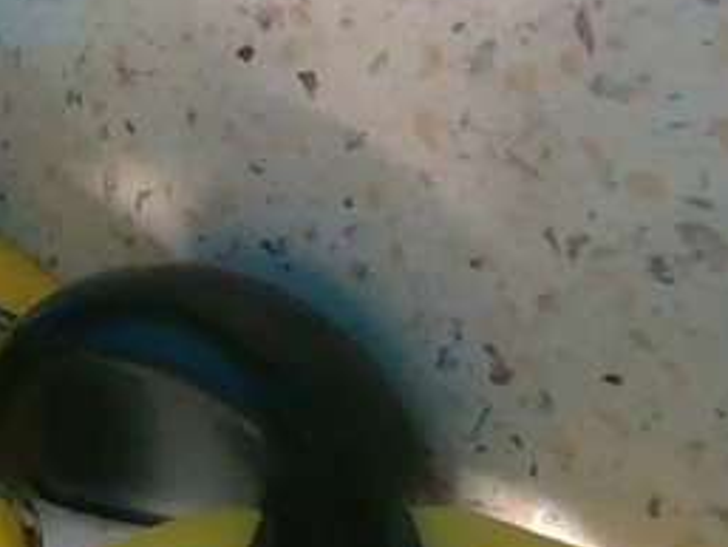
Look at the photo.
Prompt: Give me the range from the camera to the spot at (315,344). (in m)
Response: About 0.10 m

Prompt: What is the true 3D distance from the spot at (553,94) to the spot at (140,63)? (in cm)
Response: About 5 cm

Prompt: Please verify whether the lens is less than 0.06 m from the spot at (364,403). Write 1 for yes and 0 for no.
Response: 0

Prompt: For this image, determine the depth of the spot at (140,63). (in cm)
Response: About 12 cm

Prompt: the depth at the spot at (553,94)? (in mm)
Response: About 90 mm

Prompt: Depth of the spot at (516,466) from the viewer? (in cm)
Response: About 10 cm

